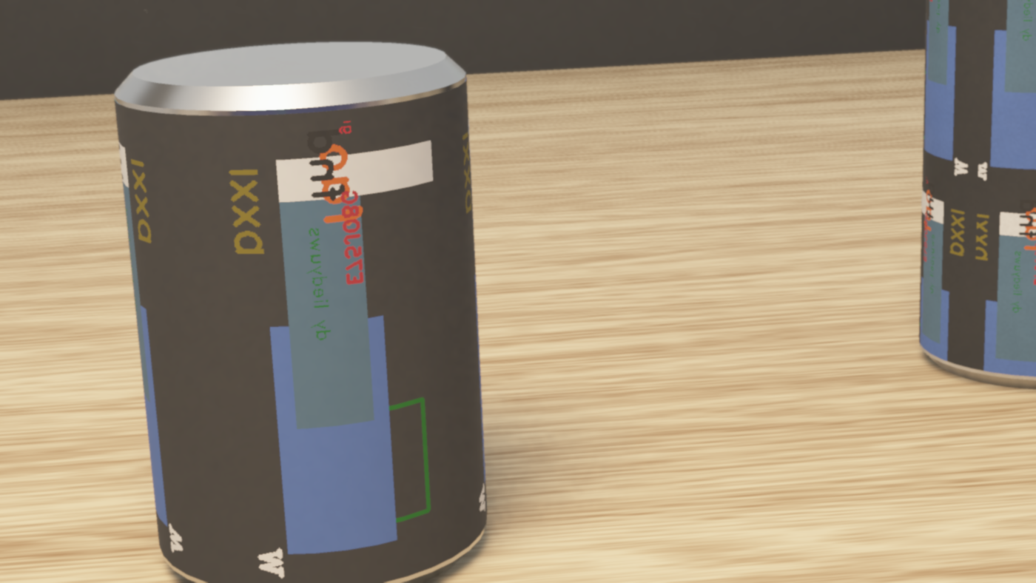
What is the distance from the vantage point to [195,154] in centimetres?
34.1

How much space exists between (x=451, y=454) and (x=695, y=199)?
38.1 cm

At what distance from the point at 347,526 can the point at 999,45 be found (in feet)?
0.726

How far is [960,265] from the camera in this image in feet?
1.585

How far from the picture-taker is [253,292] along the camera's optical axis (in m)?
0.346

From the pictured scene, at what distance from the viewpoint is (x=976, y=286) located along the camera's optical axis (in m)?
0.480

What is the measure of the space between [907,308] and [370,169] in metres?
0.272

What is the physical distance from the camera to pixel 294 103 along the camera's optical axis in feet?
1.105

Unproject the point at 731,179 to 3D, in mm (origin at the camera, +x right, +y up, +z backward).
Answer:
(94, 49, -771)

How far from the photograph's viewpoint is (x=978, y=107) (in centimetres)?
46.8

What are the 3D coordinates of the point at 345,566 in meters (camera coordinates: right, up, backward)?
(-0.036, -0.057, -0.362)

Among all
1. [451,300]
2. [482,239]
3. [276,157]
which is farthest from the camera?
[482,239]

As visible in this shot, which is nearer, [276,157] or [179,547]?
[276,157]

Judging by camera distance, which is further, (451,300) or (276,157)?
(451,300)

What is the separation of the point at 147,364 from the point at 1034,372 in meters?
0.245

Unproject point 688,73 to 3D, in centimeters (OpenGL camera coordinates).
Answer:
(10.6, 13.5, -108.2)

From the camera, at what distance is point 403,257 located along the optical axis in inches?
13.87

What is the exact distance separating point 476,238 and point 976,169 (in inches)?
9.93

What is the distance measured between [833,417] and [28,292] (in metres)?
0.308

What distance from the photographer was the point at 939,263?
491mm

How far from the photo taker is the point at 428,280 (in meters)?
0.358

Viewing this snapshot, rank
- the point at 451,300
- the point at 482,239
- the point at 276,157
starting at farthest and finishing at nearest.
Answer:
the point at 482,239 > the point at 451,300 > the point at 276,157
